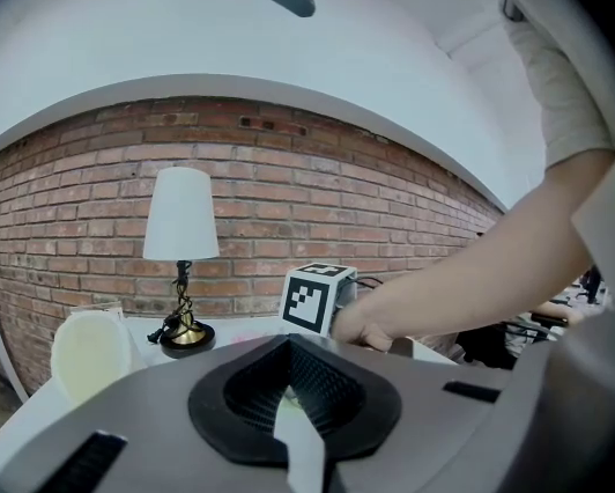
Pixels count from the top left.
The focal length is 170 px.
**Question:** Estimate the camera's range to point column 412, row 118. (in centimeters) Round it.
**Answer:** 56 centimeters

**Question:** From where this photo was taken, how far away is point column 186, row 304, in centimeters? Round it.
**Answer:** 32 centimeters

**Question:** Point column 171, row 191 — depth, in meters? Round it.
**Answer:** 0.26 meters

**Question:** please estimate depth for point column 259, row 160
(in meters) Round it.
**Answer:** 0.50 meters

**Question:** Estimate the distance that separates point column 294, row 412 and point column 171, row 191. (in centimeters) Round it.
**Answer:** 42 centimeters

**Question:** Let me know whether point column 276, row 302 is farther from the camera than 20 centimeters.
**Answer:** yes

